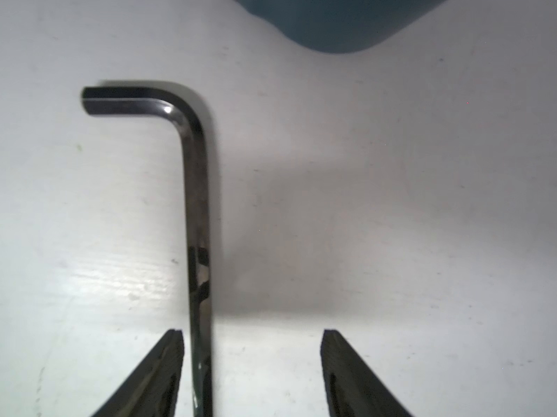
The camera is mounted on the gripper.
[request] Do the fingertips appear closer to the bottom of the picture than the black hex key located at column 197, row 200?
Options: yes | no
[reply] yes
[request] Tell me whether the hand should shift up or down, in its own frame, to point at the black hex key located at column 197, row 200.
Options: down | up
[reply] up
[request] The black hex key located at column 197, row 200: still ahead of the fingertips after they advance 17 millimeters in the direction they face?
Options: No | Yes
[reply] Yes
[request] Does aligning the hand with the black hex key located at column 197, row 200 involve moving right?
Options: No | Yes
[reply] No
